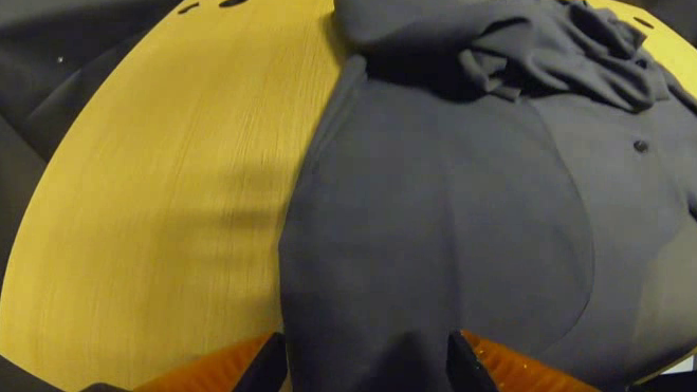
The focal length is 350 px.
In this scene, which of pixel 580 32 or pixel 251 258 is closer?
pixel 251 258

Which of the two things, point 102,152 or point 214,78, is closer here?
point 102,152

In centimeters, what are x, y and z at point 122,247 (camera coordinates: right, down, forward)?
(-17.3, 4.5, 21.4)

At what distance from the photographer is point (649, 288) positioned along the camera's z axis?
0.528ft

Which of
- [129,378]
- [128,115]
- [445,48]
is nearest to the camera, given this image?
[129,378]

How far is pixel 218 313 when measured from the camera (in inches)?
7.24

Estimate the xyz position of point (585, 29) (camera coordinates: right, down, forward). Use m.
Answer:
(0.256, -0.209, 0.260)

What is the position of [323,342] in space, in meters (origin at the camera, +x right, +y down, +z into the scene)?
(-0.015, 0.092, 0.170)

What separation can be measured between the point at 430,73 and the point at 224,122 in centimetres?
19.8

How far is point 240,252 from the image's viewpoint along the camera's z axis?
20.9 cm

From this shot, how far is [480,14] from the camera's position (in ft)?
0.80

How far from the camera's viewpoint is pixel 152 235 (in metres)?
0.22

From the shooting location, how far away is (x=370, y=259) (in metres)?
0.20

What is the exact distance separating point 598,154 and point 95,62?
2.650 feet

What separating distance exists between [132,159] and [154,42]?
11.78 inches

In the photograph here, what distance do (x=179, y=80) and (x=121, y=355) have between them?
12.81 inches

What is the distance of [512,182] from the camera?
223 mm

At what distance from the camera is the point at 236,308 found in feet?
0.61

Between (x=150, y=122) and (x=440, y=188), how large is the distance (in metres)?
0.29

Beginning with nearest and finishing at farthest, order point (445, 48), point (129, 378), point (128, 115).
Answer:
point (129, 378)
point (445, 48)
point (128, 115)

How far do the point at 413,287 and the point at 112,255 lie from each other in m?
0.22

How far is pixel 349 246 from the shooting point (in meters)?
0.20
